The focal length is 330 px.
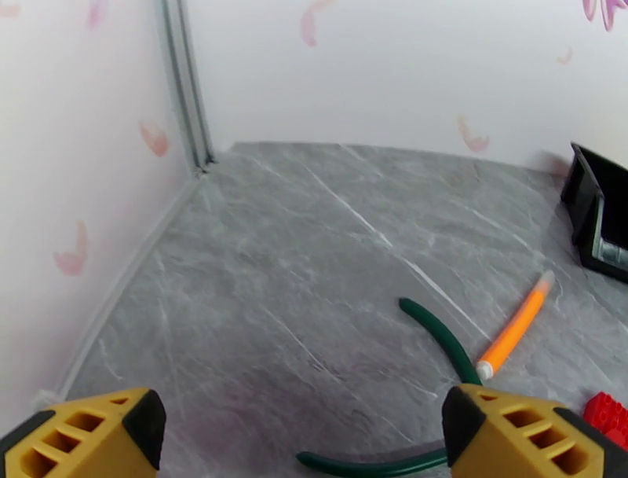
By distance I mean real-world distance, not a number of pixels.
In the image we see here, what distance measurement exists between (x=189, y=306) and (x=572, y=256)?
39.0cm

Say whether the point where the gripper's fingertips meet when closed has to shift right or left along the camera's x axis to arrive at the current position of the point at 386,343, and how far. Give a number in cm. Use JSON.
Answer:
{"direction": "right", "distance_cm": 5.6}

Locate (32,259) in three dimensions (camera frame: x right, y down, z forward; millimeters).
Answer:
(-256, 13, 225)

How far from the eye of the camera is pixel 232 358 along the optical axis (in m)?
0.223

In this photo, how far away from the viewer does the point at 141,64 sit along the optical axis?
1.084ft

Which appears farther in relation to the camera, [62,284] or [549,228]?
[549,228]

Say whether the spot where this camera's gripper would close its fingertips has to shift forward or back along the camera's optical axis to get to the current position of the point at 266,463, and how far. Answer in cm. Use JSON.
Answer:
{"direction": "forward", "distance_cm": 7.6}

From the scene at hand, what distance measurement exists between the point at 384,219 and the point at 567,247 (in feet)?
0.724

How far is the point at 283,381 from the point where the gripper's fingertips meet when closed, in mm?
127

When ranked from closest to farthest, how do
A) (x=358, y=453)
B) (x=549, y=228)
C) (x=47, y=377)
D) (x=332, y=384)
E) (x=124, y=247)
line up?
(x=358, y=453)
(x=332, y=384)
(x=47, y=377)
(x=549, y=228)
(x=124, y=247)

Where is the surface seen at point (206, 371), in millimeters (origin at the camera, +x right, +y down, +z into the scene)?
(-70, 89, 216)

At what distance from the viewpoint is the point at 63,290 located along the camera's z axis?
0.266 meters

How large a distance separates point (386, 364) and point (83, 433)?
19.5cm

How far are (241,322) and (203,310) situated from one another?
3.5cm

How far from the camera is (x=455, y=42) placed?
1.036 ft

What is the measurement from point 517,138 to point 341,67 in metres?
0.269

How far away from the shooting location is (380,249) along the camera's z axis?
0.294m

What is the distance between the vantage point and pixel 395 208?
0.337 m

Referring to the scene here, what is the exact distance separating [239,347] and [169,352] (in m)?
0.057

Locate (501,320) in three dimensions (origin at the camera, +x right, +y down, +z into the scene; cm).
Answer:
(15.8, 5.9, 22.5)

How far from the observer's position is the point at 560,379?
0.175 metres

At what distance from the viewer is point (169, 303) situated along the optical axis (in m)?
0.263

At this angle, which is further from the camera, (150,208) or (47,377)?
(150,208)

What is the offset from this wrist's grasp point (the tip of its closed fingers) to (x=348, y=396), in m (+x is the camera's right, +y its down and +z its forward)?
(0.026, 0.049, 0.107)

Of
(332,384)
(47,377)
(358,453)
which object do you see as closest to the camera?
(358,453)

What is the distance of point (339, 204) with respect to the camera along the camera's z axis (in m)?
0.347

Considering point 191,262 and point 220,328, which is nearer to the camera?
point 220,328
